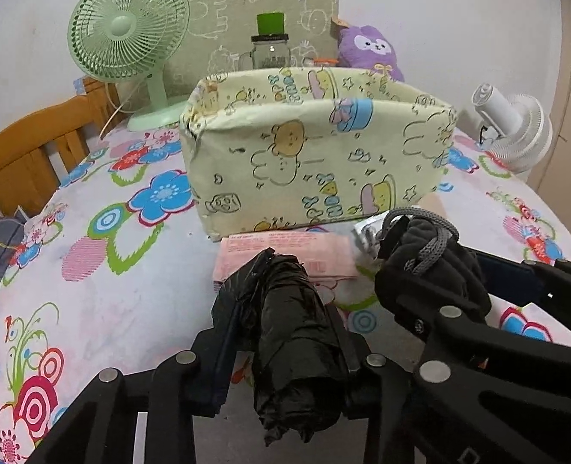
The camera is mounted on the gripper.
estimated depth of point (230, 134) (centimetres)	13.3
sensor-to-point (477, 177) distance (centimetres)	26.7
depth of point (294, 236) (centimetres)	18.5
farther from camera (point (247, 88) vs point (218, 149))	point (247, 88)
